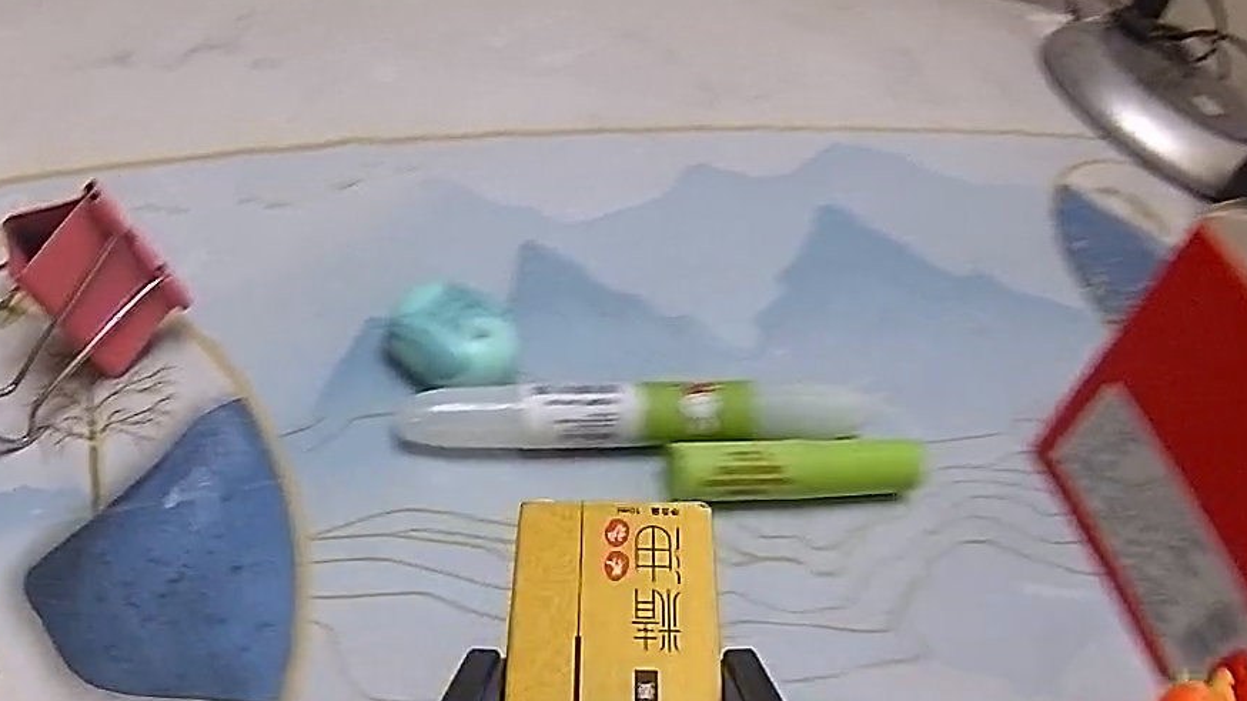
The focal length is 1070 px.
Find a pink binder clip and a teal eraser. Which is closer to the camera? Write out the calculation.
Pink binder clip: pixel (77, 257), depth ≈ 24.9 cm
Teal eraser: pixel (450, 336), depth ≈ 29.6 cm
Compare the depths: 24.9 < 29.6
Answer: pink binder clip
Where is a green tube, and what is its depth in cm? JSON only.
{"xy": [704, 470], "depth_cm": 29.3}
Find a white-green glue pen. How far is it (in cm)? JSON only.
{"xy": [505, 413], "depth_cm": 28.9}
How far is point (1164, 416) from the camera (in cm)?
30.0
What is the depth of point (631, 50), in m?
0.472
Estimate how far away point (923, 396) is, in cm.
36.3
